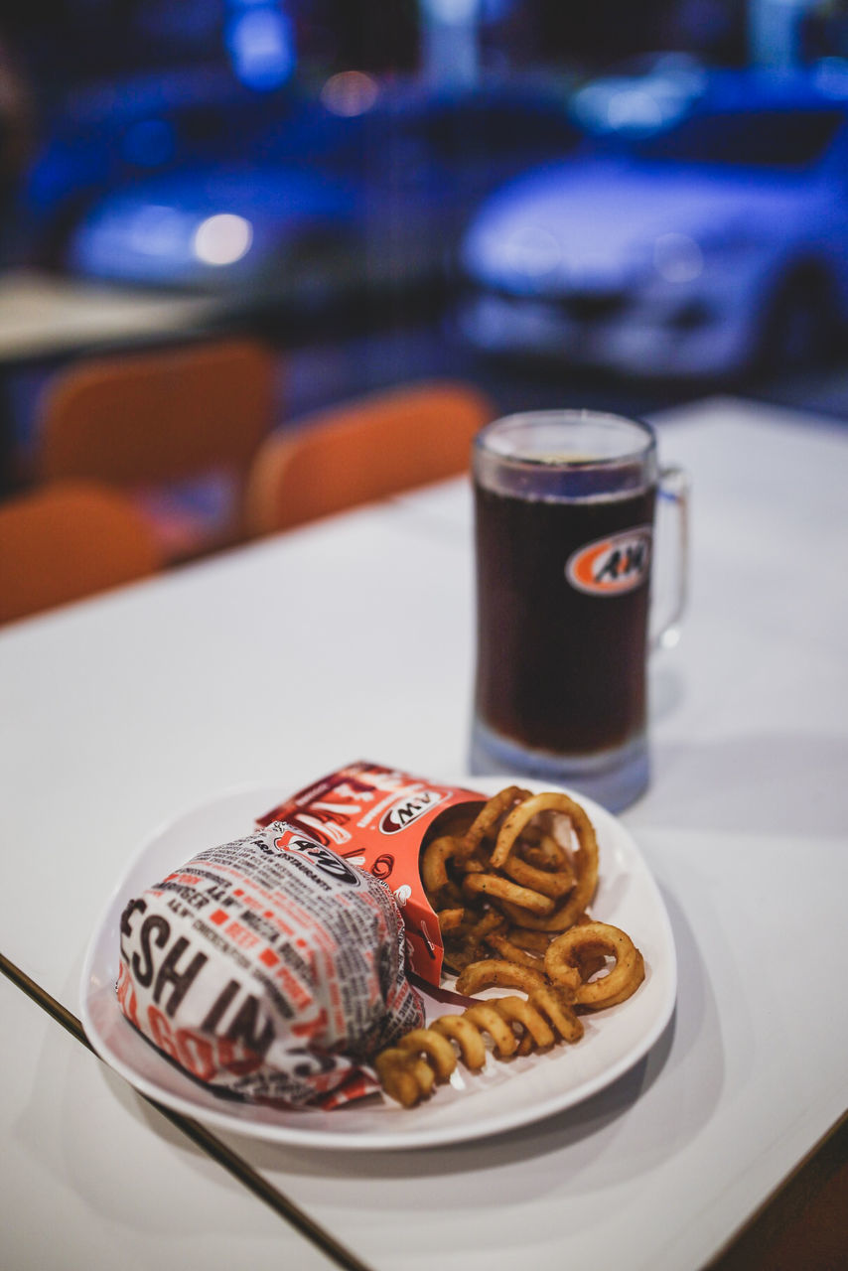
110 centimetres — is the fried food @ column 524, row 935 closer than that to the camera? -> yes
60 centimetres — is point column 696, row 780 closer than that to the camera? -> no
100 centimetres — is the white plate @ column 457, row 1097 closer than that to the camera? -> yes
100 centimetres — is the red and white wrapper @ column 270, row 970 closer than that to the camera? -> yes
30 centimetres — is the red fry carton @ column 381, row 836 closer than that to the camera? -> no
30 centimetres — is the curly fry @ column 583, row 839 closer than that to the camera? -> no
